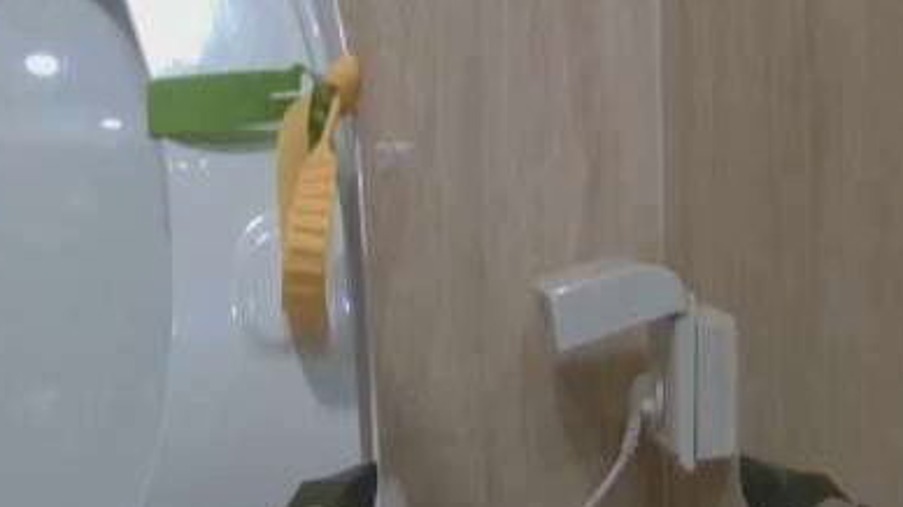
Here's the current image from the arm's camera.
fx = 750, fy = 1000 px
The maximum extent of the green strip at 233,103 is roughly 7 centimeters.
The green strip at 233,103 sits 34 centimeters from the camera.
